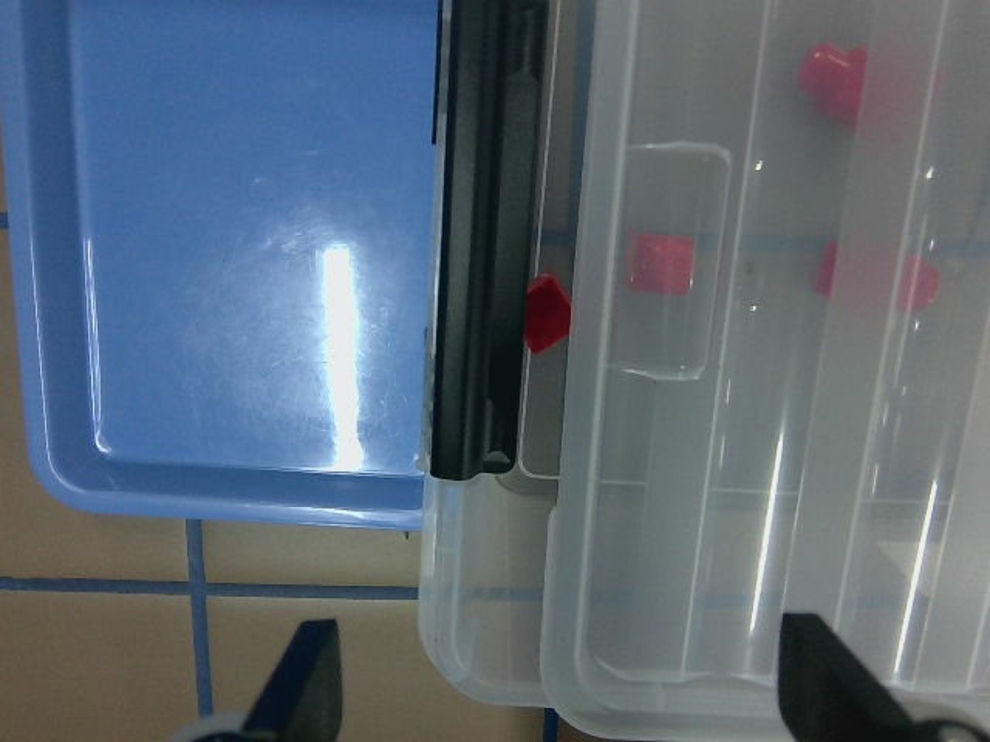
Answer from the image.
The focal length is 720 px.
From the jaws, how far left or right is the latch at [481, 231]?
1.9 centimetres left.
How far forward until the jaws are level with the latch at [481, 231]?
9.9 centimetres.
